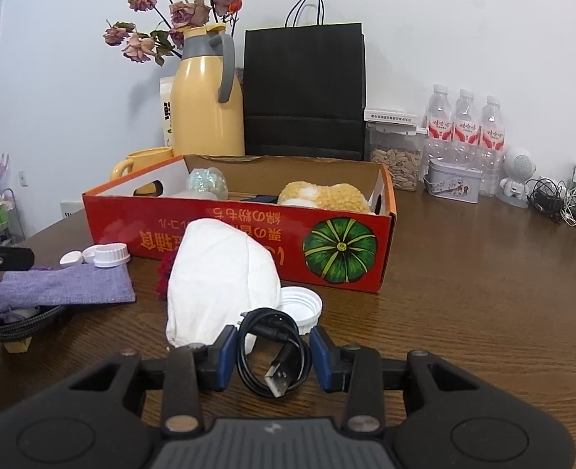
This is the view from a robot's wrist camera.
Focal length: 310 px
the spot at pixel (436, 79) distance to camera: 57.6 cm.
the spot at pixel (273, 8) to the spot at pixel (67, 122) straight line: 89.0 cm.
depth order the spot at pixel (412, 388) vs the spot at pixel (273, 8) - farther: The spot at pixel (273, 8).
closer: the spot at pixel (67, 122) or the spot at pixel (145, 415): The spot at pixel (145, 415).
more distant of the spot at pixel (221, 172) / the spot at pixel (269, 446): The spot at pixel (221, 172).
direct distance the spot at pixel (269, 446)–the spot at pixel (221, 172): 48.0 cm.
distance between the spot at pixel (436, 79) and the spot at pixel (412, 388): 70.4 cm.
